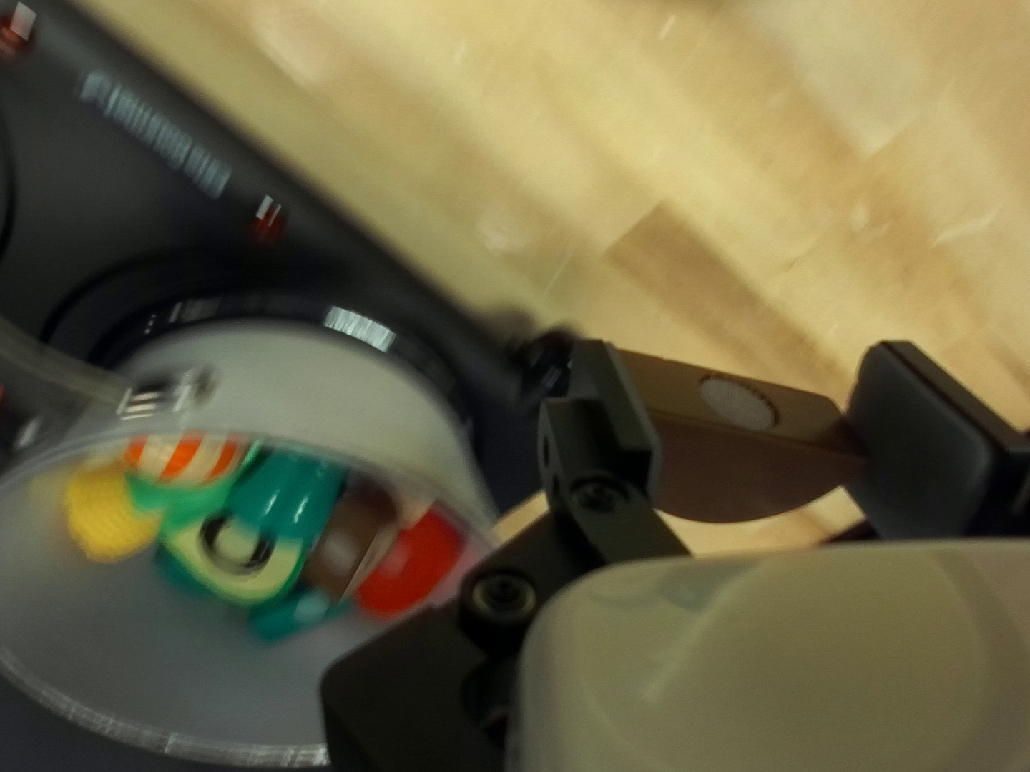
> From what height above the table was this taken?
31.3 cm
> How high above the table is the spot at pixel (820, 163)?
0.0 cm
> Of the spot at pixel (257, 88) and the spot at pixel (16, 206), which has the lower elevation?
The spot at pixel (257, 88)
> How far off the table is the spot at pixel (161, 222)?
6.1 cm
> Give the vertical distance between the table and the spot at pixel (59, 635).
14.3 cm
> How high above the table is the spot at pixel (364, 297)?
5.9 cm
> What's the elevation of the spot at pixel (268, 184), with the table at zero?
5.5 cm
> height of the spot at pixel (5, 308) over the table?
6.1 cm
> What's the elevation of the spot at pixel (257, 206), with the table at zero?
5.8 cm
